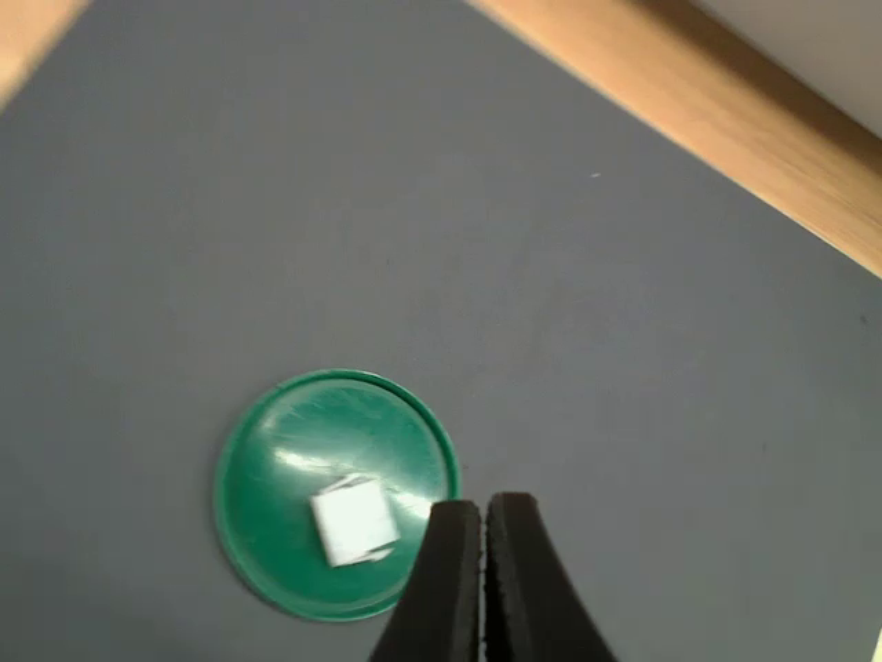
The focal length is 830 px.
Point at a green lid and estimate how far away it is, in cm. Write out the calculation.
Position in the image: (283, 531)
Edges: (266, 599), (392, 384)
Apparent size = √((392 − 266)² + (599 − 384)²) = 249 px
Real size ≈ 8.5 cm
Distance = focal length × real size ÷ apparent size = 830 × 8.5 ÷ 249 = 28.3 cm
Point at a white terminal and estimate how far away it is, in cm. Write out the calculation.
Position in the image: (354, 519)
Edges: (342, 478), (367, 560)
Apparent size = √((367 − 342)² + (560 − 478)²) = 86 px
Real size ≈ 2.9 cm
Distance = focal length × real size ÷ apparent size = 830 × 2.9 ÷ 86 = 28.0 cm
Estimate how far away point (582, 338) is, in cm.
33.3
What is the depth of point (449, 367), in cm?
31.8
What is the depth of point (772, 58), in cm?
38.2
